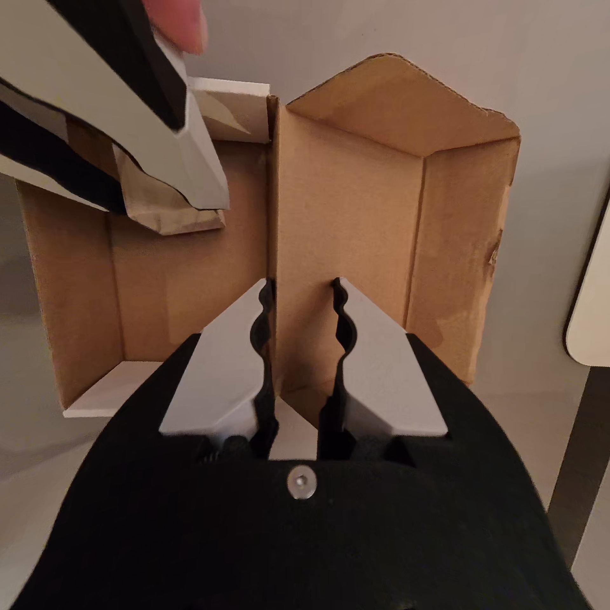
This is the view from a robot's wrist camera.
(1) Is pixel (x=441, y=599) farther from the camera than pixel (x=394, y=22), or is it the other way around?
Solution: pixel (x=394, y=22)
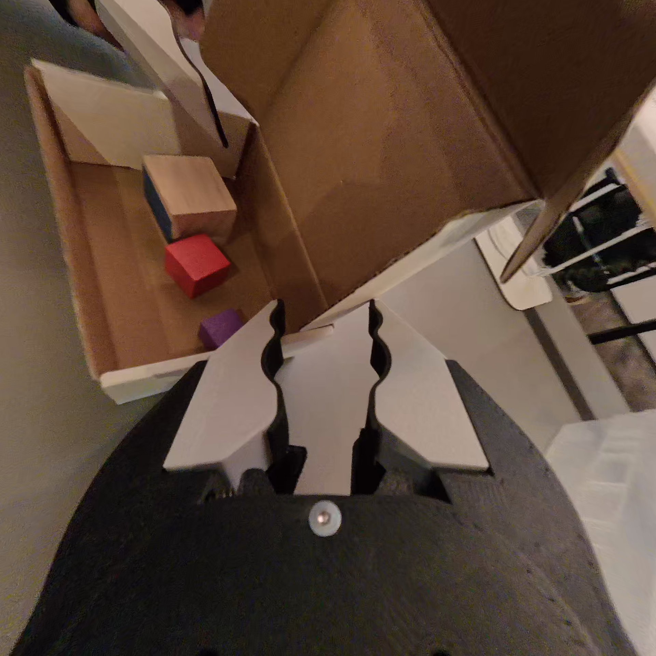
(2) Is pixel (x=615, y=478) farther from the camera than pixel (x=55, y=468), or is it the other way around?
Solution: pixel (x=615, y=478)
